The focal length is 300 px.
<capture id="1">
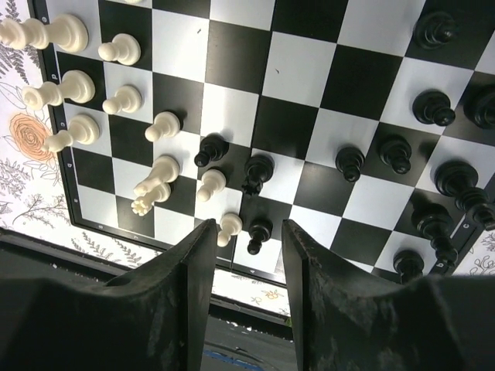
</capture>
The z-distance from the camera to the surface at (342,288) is 6.7 cm.
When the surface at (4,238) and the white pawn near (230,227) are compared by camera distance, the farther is the surface at (4,238).
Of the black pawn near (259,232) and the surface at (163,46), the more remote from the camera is the black pawn near (259,232).
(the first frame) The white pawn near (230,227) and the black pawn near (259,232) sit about 2.0 cm from each other.
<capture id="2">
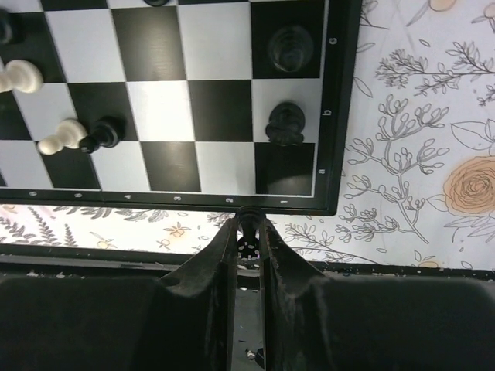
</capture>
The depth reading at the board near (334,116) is 14.8 cm.
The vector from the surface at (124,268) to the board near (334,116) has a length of 19.6 cm.
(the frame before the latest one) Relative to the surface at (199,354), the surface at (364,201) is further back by 7.3 cm.
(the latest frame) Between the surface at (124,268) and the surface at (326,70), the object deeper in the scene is the surface at (124,268).
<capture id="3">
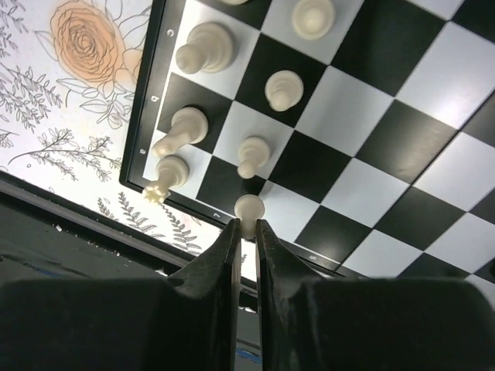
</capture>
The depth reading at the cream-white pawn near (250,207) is 15.6 cm.
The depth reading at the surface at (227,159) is 15.9 cm.
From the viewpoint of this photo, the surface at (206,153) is 15.9 cm away.
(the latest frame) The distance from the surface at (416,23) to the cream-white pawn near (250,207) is 10.5 cm.
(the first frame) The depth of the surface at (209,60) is 16.2 cm.
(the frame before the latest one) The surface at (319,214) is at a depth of 17.8 cm.
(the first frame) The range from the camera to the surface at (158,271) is 8.5 cm.
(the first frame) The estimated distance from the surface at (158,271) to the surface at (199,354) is 4.3 cm.
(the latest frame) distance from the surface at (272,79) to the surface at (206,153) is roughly 5.3 cm
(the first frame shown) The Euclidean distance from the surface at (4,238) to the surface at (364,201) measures 35.3 cm.
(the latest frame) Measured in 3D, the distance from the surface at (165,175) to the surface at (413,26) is 12.6 cm.
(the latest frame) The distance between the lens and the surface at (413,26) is 11.4 cm.
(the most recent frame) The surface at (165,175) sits 15.6 cm from the camera.
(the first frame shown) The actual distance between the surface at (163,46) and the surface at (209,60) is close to 2.7 cm.
